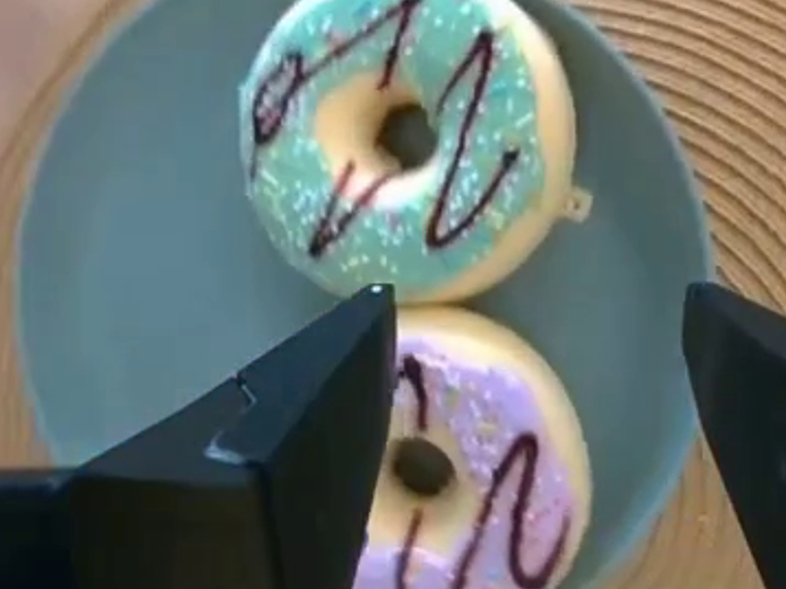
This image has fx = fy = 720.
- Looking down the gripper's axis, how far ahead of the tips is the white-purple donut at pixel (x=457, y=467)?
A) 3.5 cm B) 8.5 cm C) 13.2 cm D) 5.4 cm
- A
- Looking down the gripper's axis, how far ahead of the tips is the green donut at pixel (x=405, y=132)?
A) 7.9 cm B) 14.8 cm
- A
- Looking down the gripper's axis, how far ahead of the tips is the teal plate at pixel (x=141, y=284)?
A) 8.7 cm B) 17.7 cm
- A
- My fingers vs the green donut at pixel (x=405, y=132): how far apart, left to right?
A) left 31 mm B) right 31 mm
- A
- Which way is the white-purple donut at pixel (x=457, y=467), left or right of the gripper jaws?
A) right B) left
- B
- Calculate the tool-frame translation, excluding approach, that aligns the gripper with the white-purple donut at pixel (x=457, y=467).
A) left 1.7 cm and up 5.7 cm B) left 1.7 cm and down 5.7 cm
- B
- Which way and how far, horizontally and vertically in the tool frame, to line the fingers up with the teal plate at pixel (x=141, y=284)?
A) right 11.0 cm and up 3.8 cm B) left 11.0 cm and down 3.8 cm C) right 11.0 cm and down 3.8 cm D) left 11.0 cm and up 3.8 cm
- B
